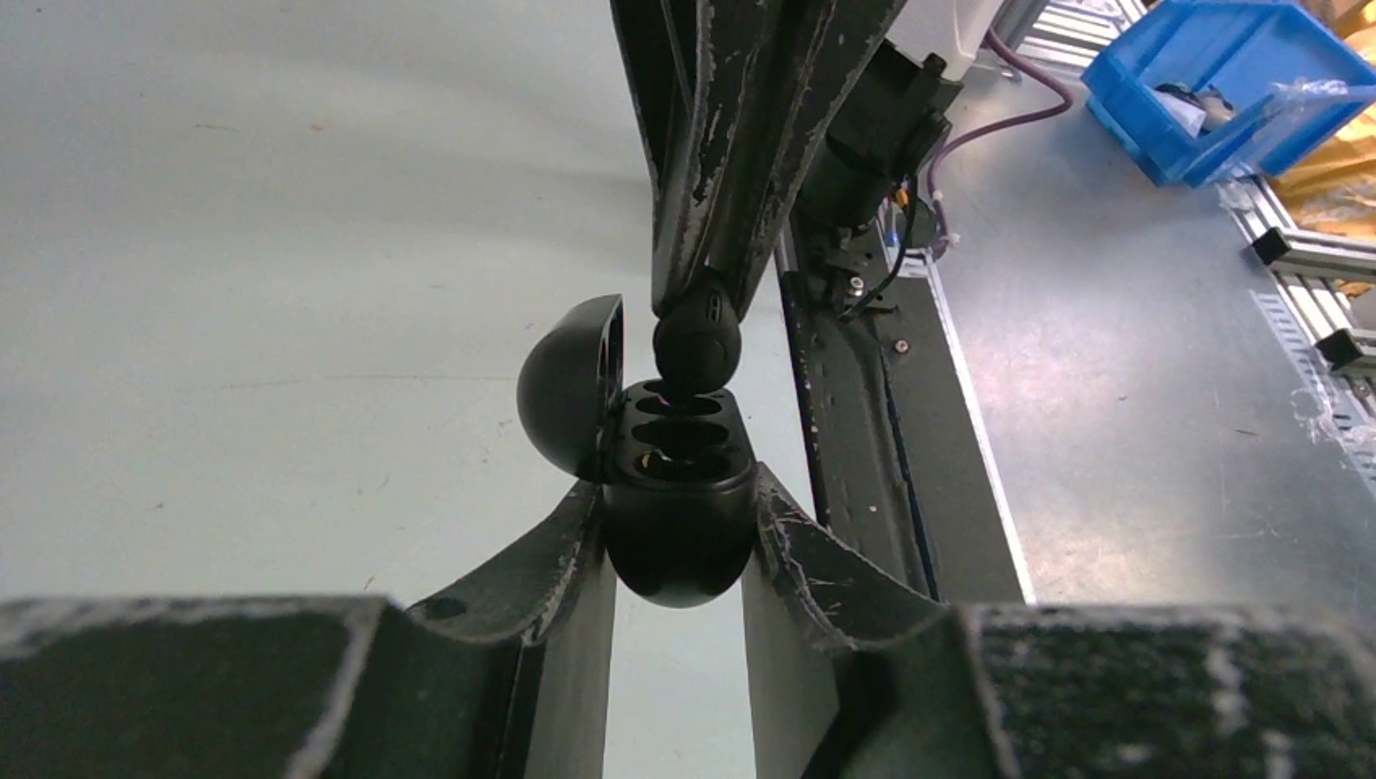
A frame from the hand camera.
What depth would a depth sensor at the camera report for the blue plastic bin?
roughly 73.1 centimeters

